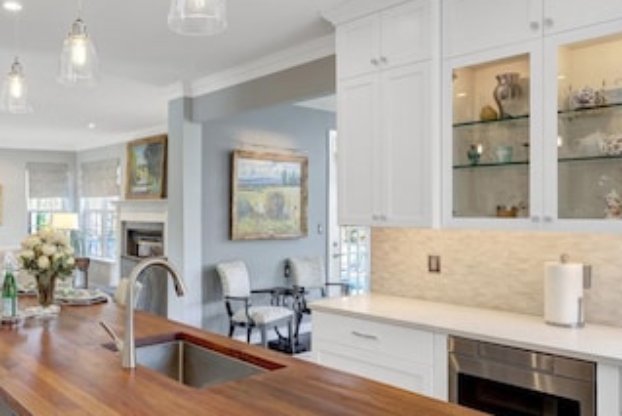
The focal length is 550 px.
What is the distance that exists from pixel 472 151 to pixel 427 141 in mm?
227

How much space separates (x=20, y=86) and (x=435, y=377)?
8.08 ft

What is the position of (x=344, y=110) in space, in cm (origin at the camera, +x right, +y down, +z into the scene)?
(17, -57, 333)

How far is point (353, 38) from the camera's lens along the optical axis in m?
3.28

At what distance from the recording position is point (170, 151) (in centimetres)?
529

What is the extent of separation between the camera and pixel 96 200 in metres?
9.55

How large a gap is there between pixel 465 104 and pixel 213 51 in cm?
198

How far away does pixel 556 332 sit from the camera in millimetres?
2560

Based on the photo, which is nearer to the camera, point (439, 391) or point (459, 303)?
point (439, 391)

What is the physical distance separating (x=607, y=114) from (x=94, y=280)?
25.3ft

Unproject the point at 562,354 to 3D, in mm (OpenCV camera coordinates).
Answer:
(962, 577, 2316)

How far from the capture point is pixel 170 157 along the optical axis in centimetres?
530

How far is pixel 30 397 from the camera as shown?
144 centimetres

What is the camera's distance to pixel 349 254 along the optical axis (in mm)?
6996

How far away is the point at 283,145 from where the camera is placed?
249 inches

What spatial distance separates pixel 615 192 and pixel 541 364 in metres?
0.81

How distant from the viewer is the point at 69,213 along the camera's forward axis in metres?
9.41

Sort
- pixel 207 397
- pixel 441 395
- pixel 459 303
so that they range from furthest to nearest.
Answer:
pixel 459 303 > pixel 441 395 > pixel 207 397

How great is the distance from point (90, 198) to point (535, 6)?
868 cm

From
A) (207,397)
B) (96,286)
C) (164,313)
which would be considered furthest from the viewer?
(96,286)

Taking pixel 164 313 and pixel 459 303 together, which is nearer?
pixel 459 303

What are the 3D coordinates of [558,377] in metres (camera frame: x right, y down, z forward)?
(0.95, 0.67, 2.33)

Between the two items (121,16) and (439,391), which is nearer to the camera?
(439,391)
